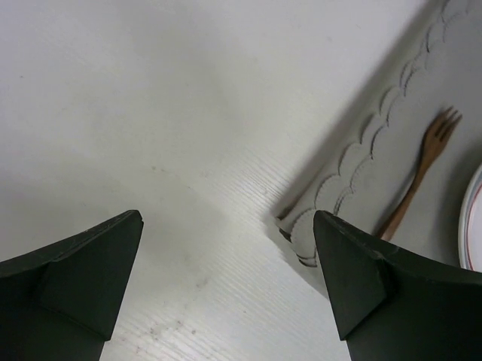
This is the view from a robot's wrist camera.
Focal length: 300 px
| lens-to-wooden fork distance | 0.275 meters. |
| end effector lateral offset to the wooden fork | Right: 0.193 meters. |
